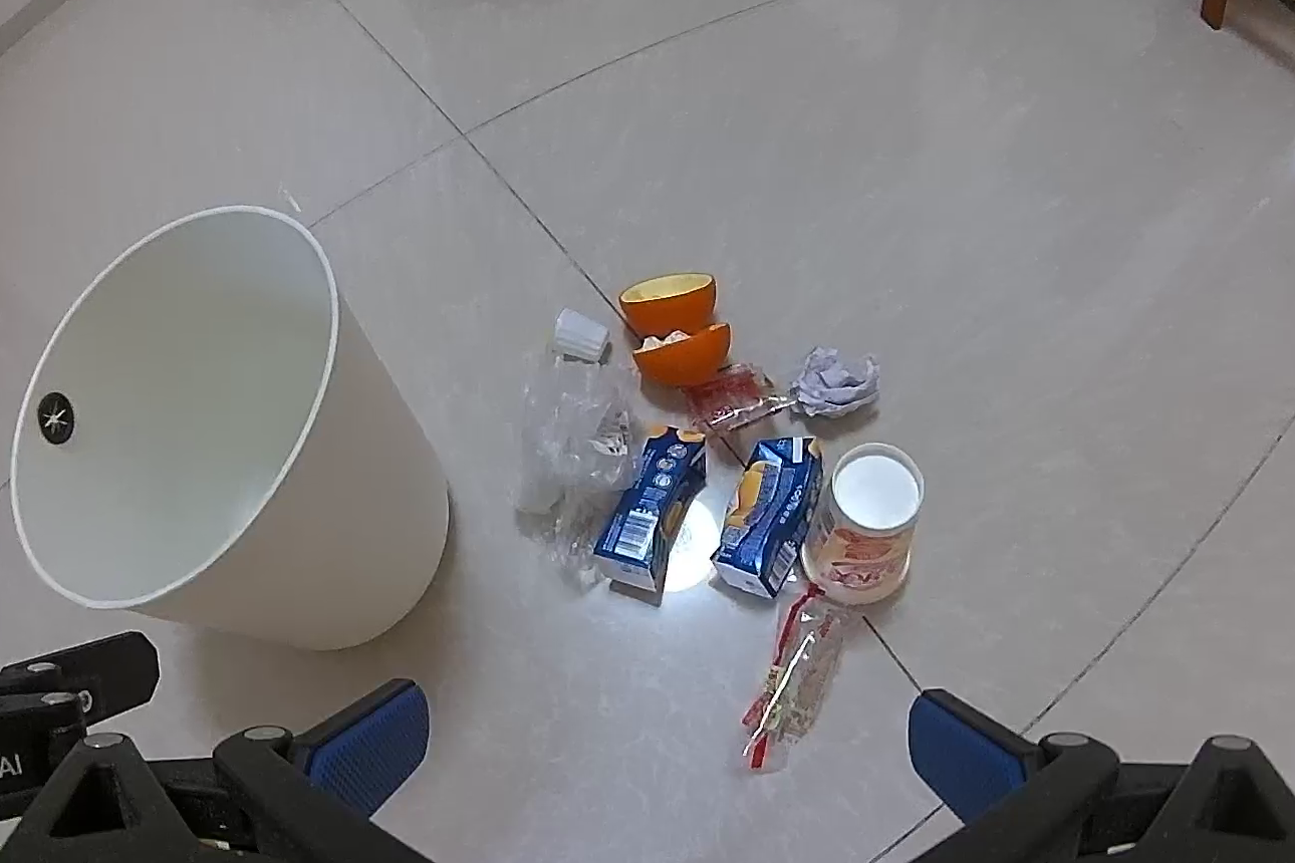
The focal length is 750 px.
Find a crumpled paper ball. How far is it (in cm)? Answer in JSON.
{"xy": [835, 380], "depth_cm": 58.3}
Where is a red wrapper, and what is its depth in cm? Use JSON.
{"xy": [732, 393], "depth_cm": 58.7}
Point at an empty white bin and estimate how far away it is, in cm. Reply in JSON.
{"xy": [194, 432], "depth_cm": 48.5}
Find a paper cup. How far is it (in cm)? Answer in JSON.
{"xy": [864, 522], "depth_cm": 43.2}
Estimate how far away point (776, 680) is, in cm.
50.8
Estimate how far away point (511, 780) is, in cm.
52.1
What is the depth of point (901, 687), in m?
0.536
